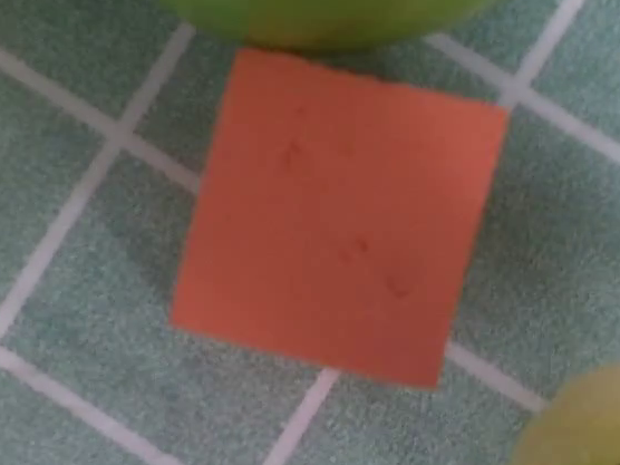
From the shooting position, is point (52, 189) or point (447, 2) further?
point (52, 189)

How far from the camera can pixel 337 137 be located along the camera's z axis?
125mm

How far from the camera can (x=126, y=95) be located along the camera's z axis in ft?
0.523

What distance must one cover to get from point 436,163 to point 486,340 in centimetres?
4.4

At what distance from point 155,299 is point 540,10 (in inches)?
2.95

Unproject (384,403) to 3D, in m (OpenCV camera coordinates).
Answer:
(0.012, 0.027, 0.158)

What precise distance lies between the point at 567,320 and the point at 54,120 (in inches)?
3.39

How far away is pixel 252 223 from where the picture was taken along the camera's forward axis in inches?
4.86

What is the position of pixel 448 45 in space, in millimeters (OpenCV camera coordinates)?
(22, -29, 163)

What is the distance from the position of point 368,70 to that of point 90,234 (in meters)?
0.051

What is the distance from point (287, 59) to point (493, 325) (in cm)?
5.8

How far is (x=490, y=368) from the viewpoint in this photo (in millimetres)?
159

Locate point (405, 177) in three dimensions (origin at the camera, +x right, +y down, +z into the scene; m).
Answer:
(0.012, -0.007, 0.125)

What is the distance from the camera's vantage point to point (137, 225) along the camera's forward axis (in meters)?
0.158

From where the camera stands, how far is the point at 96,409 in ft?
0.510

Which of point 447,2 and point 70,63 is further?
point 70,63

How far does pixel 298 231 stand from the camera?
0.124 meters

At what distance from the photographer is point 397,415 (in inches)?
6.21

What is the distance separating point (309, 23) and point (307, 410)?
0.063 meters

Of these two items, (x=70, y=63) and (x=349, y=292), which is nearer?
(x=349, y=292)

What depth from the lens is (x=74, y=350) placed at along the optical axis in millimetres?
156
